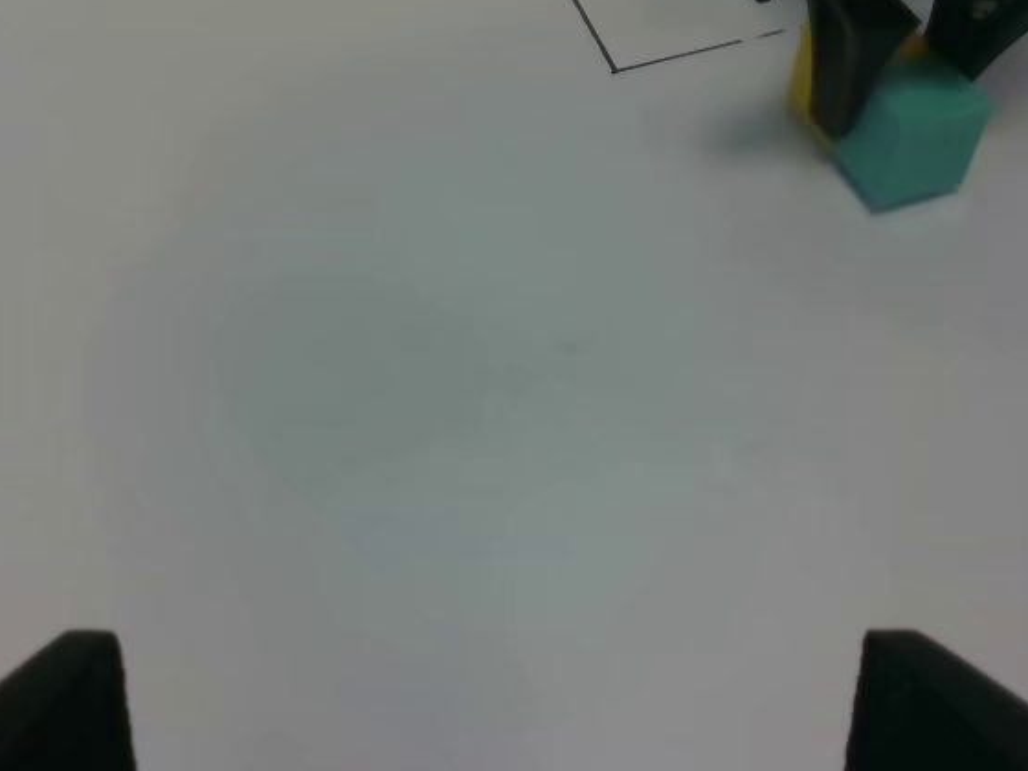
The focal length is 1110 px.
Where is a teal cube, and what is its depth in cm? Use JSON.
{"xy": [913, 140], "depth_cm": 35.5}
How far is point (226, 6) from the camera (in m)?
0.486
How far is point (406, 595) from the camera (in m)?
0.292
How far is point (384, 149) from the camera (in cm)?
41.4
